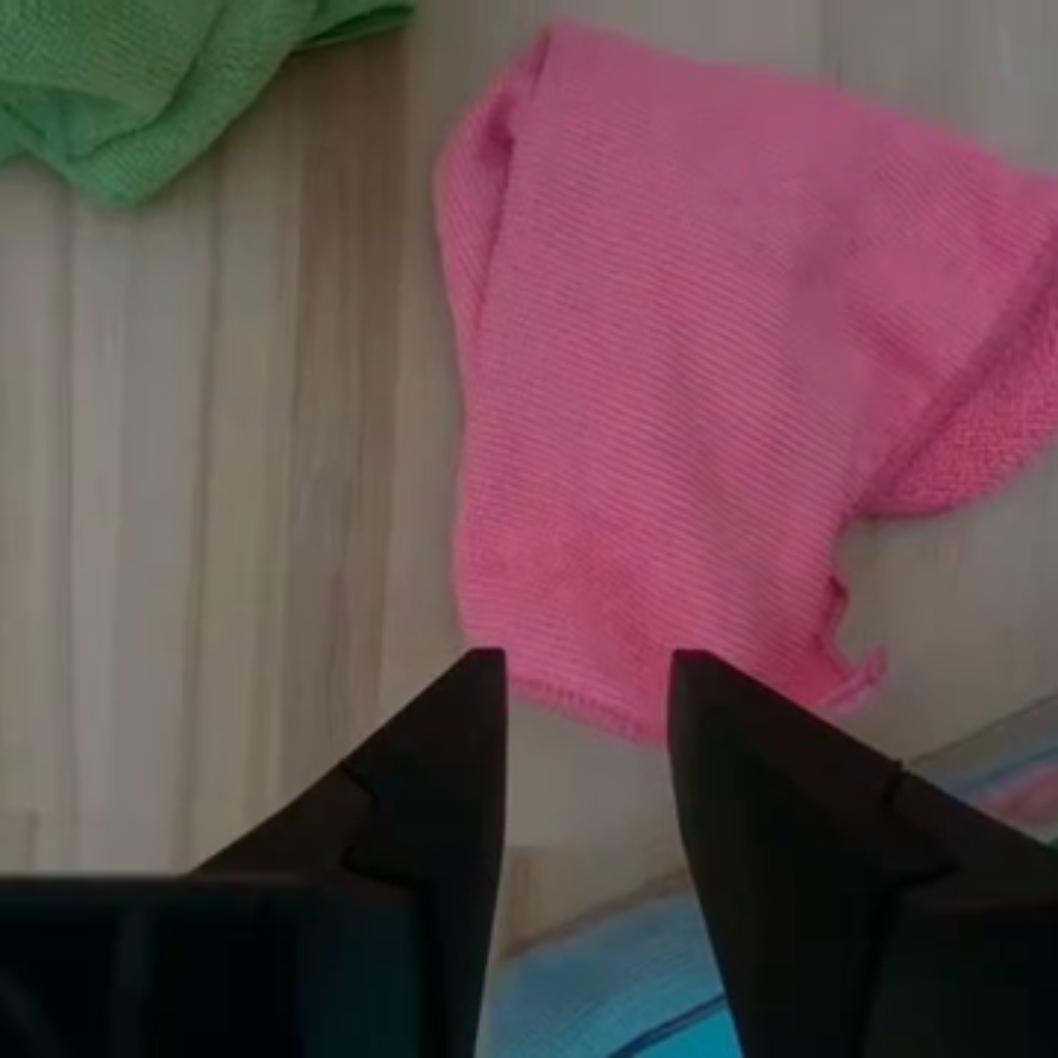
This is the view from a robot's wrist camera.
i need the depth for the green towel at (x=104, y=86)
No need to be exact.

Approximately 23 cm.

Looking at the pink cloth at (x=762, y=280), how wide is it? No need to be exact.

It measures about 14 cm.

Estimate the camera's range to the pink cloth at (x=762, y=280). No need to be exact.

The depth is 22 cm.

